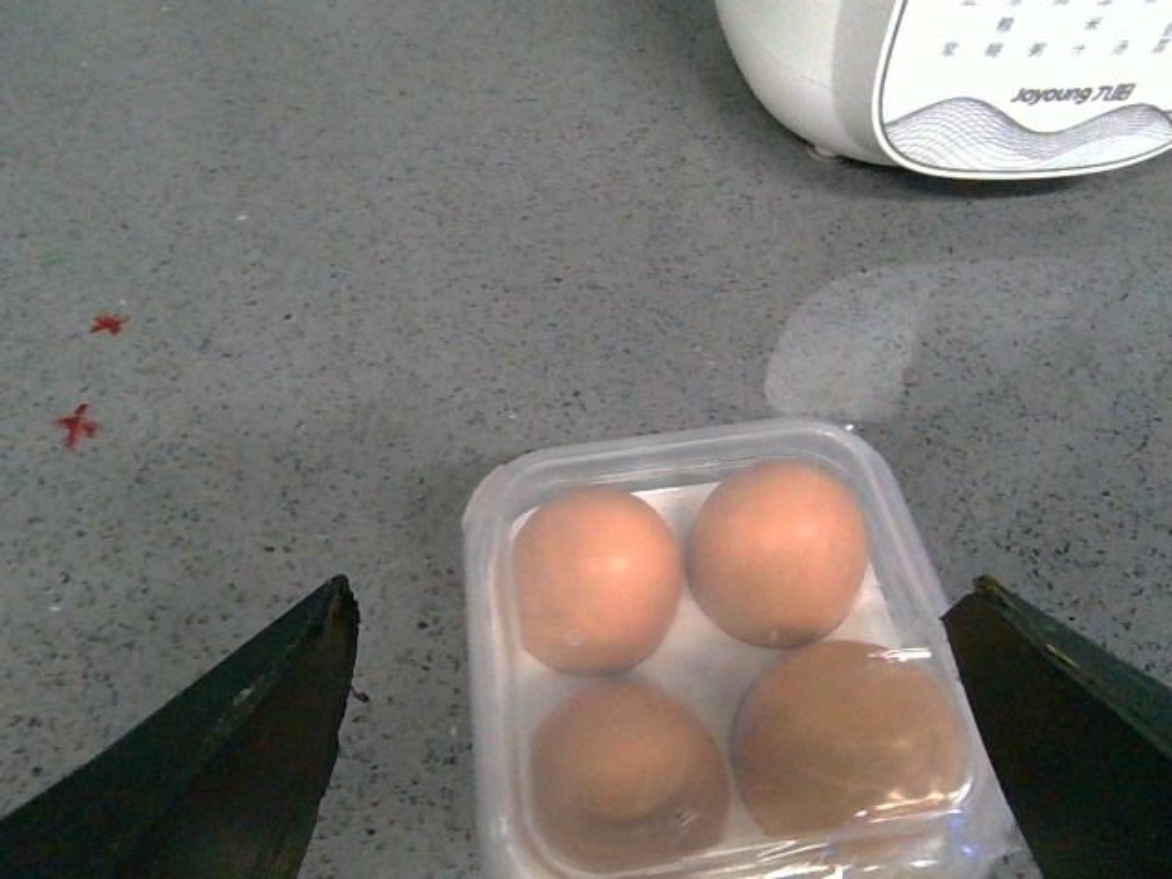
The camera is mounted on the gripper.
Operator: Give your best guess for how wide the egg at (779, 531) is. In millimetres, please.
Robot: 39 mm.
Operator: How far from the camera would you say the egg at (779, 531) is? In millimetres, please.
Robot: 157 mm.
